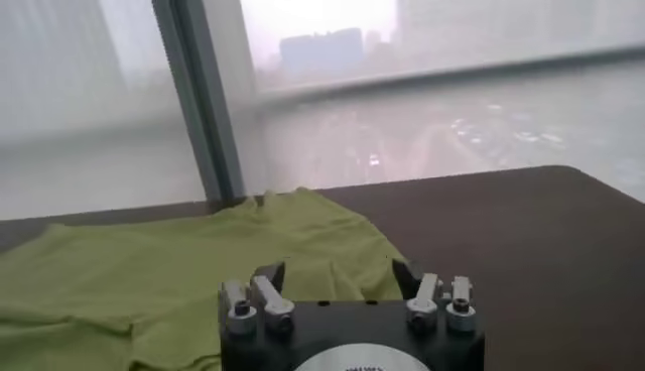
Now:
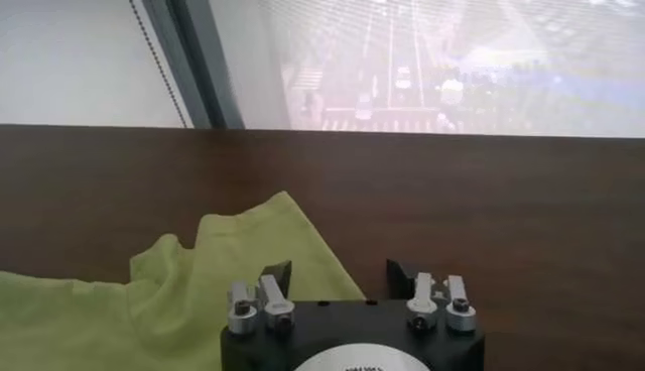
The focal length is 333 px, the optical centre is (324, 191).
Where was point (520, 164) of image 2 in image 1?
[423, 188]
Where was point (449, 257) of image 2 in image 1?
[381, 226]
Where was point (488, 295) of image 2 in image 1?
[401, 235]
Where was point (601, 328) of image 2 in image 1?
[457, 237]
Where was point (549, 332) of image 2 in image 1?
[432, 242]
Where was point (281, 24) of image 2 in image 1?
[276, 140]
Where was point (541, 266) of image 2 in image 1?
[431, 222]
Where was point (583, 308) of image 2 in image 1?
[450, 232]
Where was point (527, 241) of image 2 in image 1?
[424, 215]
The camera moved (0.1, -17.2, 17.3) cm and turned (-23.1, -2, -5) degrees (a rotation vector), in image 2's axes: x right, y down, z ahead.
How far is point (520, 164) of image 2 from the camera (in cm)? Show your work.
In image 1: (423, 188)
Lens distortion: small
With the camera's turn undone = (423, 188) rotated by (23.1, 2, 5) degrees = (451, 55)
Disparity in y = 55 - 164 = -109 px
Pixels from centre = 55 - 191 = -136 px
Depth = (focal length · move down - pixels from centre · move ahead) / disparity = (333 · (-17.2) - (-136) · 17.3) / (-109) = (-5727.6 - (-2352.8)) / (-109) = -3374.8 / (-109) = 31.0 cm
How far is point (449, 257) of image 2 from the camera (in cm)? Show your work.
In image 1: (381, 226)
Lens distortion: small
With the camera's turn undone = (381, 226) rotated by (23.1, 2, 5) degrees = (398, 94)
Disparity in y = 94 - 257 = -163 px
Pixels from centre = 94 - 191 = -97 px
Depth = (focal length · move down - pixels from centre · move ahead) / disparity = (333 · (-17.2) - (-97) · 17.3) / (-163) = (-5727.6 - (-1678.1)) / (-163) = -4049.5 / (-163) = 24.8 cm
